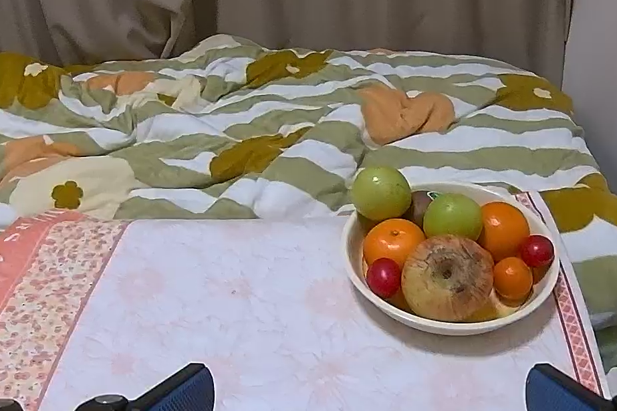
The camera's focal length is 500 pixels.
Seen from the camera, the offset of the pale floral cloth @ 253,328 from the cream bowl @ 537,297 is 9 inches left, 1 inch down and 1 inch forward.
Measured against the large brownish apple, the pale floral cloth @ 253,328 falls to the left in the image.
